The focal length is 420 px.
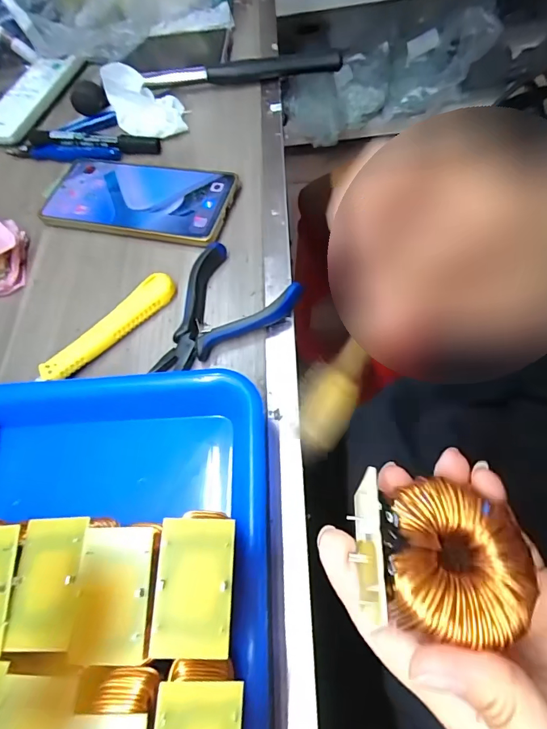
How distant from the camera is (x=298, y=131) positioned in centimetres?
129.6

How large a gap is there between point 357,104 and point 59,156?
109.5cm

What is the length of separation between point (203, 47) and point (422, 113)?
3.260 feet

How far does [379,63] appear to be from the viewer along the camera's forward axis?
121.6 cm

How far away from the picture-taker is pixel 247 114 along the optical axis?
16.26 inches

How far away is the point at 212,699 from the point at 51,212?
14.48 inches

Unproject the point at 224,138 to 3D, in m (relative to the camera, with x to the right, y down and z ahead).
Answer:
(-0.048, -0.220, 0.406)

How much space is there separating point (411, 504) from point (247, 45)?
21.49 inches

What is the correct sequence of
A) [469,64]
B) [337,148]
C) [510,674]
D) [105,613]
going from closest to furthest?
[510,674] → [105,613] → [469,64] → [337,148]

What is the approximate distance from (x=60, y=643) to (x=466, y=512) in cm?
16.6

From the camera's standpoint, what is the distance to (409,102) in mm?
1215

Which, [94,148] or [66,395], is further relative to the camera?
[94,148]

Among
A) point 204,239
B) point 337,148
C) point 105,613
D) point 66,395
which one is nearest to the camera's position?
point 105,613

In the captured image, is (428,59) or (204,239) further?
(428,59)

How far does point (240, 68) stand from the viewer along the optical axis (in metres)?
0.414

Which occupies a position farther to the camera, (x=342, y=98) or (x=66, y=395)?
(x=342, y=98)

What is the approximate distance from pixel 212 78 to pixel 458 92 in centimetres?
111.9

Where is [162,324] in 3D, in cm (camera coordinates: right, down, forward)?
(-8.2, -2.9, 30.8)

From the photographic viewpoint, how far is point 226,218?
33.8 centimetres

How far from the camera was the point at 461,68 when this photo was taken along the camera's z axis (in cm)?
115.1

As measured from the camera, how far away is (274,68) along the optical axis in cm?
41.2

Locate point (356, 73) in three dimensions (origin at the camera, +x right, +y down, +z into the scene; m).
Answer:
(0.240, -0.846, 1.215)

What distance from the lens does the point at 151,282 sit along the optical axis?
1.006 ft
